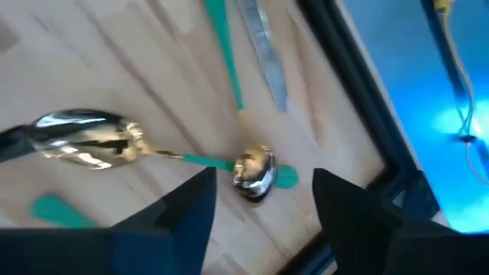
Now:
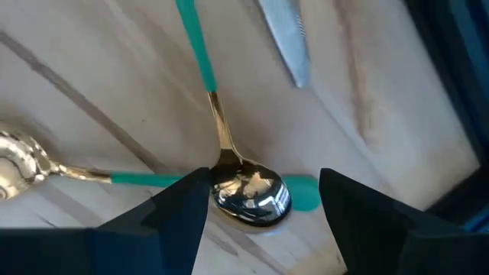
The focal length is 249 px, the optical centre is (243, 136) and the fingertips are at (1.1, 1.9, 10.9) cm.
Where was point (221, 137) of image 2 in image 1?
[243, 138]
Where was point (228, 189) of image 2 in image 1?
[238, 173]
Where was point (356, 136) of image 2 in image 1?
[315, 143]
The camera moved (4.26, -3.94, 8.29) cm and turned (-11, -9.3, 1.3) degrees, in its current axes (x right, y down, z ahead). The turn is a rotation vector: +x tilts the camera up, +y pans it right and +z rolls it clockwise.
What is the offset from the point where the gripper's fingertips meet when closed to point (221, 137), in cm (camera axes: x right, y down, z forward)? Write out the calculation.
In image 1: (243, 138)
Lens distortion: small
With the camera's turn undone = (243, 138) rotated by (11, 9.3, -1.3) degrees = (284, 89)
Shift in x = 284 - 221 = 63 px
Pixels from centre = 284 - 243 = 41 px
Depth = (focal length * move right - pixels from centre * move ahead) / shift = (249 * 4.26 - 41 * 8.29) / 63 = (1060.74 - 339.89) / 63 = 720.85 / 63 = 11.4 cm
Right of the camera = (x - centre x) * depth / focal length = (221 - 243) * 11.4 / 249 = -1.0 cm
Down from the camera = (y - centre y) * depth / focal length = (137 - 136) * 11.4 / 249 = 0.0 cm
From the fingertips = (right, down, depth) - fingertips = (-1.0, 0.0, 11.4) - (1.1, 1.9, 10.9) = (-2.1, -1.9, 0.5) cm
Would closing now pinch that exact spot? maybe
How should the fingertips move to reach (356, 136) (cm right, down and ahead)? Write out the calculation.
In image 1: (315, 143)
Lens distortion: small
With the camera's turn undone = (315, 143) rotated by (11, 9.3, -1.3) degrees = (363, 91)
Shift in y = 91 - 136 = -45 px
Pixels from centre = 91 - 136 = -45 px
Depth = (focal length * move down - pixels from centre * move ahead) / shift = (249 * (-3.94) - (-45) * 8.29) / (-45) = (-981.06 - (-373.05)) / (-45) = -608.01 / (-45) = 13.5 cm
Right of the camera = (x - centre x) * depth / focal length = (356 - 243) * 13.5 / 249 = 6.1 cm
Down from the camera = (y - centre y) * depth / focal length = (136 - 136) * 13.5 / 249 = 0.0 cm
From the fingertips = (right, down, depth) - fingertips = (6.1, 0.0, 13.5) - (1.1, 1.9, 10.9) = (5.0, -1.9, 2.6) cm
Would closing now pinch that exact spot? no
